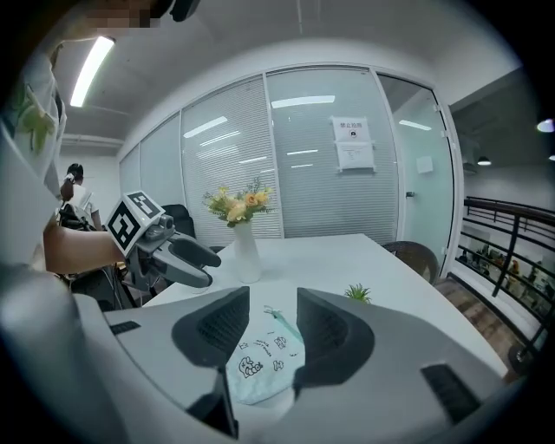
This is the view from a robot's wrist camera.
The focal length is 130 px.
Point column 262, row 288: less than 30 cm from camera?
nope
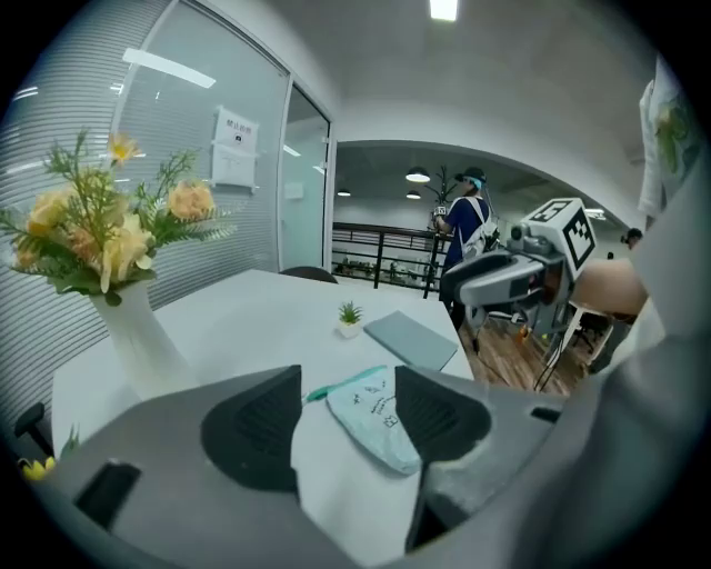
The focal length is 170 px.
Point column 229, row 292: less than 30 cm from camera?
nope
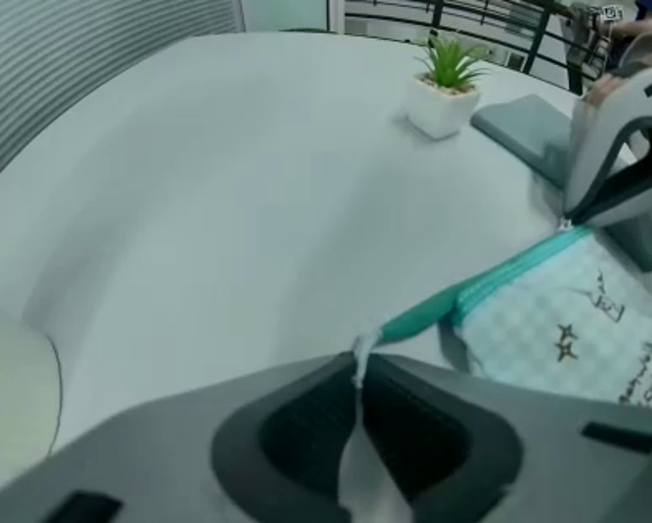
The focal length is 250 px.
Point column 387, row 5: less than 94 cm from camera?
nope
